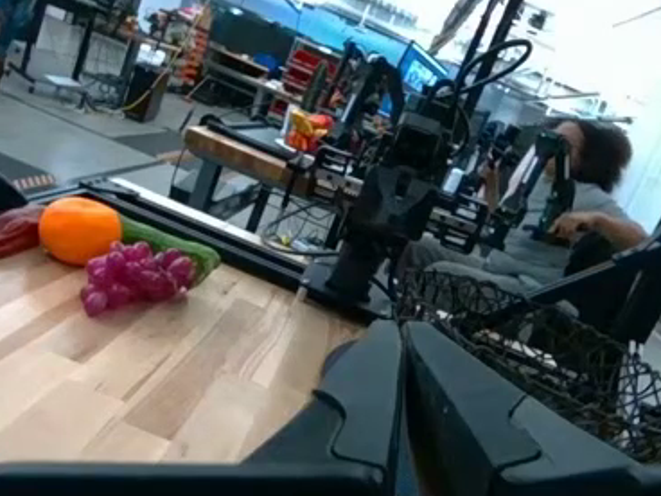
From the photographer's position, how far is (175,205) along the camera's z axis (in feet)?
2.878

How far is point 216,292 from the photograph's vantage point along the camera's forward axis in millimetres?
673

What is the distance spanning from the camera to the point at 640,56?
15.305 feet

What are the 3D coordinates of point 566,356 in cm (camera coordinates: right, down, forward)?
(31.3, 14.4, 75.5)

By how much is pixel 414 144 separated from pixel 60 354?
0.441m

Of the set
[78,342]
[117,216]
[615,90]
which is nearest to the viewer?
[78,342]

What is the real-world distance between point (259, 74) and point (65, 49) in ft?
6.117

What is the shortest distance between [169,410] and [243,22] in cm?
536.2

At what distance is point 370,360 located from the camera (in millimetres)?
86

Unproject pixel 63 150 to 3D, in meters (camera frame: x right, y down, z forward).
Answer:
(-1.861, -0.685, 4.141)

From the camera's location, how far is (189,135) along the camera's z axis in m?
1.794

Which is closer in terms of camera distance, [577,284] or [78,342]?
[78,342]

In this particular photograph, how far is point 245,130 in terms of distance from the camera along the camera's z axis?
212.9 cm

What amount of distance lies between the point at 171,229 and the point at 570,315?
21.03 inches

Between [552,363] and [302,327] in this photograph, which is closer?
[302,327]

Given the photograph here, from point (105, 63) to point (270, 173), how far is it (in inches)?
183.85

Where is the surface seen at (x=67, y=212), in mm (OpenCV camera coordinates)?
(-261, -35, 589)

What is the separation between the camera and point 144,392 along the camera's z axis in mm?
442

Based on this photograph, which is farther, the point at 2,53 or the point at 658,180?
the point at 2,53

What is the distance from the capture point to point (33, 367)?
42.2 centimetres

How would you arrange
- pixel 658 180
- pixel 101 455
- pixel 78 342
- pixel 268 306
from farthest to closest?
pixel 658 180
pixel 268 306
pixel 78 342
pixel 101 455

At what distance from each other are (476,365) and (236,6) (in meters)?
5.787

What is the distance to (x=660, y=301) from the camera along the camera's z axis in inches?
28.00
